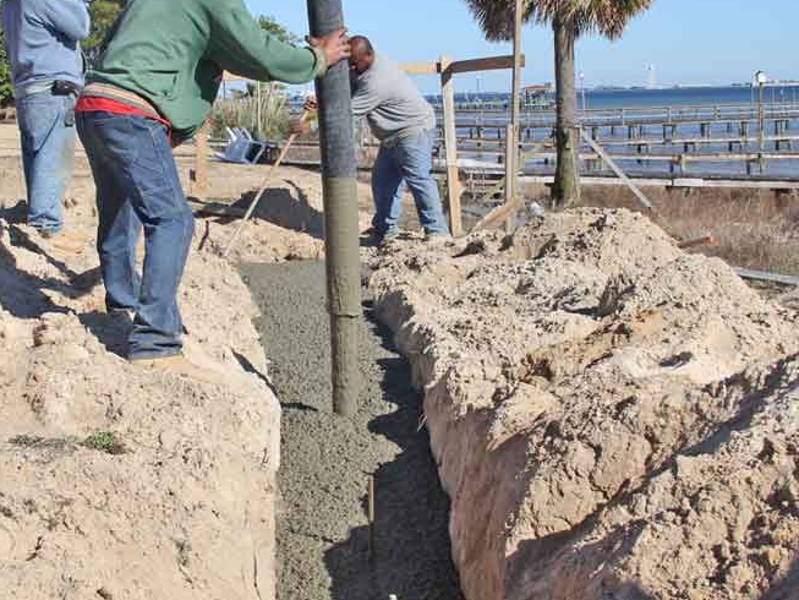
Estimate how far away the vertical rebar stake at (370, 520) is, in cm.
503.9
